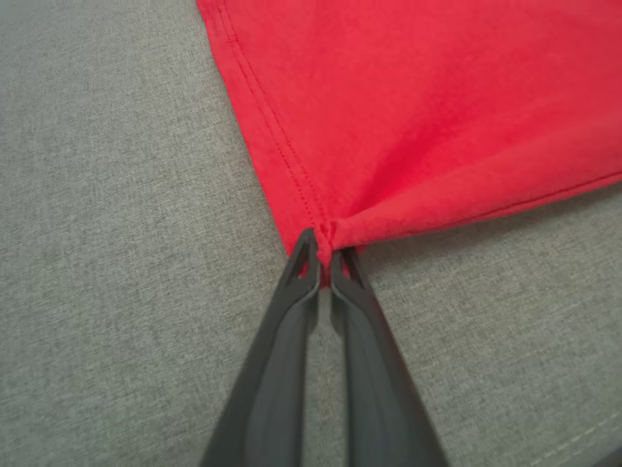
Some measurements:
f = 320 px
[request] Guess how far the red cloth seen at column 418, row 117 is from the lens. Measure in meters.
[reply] Approximately 0.151 meters.
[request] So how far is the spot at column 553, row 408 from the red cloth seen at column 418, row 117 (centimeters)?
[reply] Roughly 12.7 centimeters in a straight line.
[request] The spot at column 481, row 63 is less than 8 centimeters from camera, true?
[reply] no
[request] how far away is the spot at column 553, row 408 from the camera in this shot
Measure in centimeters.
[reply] Maybe 10.3 centimeters.
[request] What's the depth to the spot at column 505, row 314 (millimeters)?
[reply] The depth is 115 millimeters.
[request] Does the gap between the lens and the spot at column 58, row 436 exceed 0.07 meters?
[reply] yes
